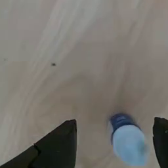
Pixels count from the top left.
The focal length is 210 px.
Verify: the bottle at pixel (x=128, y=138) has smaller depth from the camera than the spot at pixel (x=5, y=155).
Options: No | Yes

Yes

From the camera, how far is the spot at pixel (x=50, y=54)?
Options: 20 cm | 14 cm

14 cm

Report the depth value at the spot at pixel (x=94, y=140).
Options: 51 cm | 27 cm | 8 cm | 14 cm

14 cm

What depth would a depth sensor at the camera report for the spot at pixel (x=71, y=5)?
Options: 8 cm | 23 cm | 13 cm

13 cm

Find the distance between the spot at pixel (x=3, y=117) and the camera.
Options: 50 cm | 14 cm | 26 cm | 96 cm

14 cm

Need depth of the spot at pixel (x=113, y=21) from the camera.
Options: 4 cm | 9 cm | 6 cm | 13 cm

13 cm

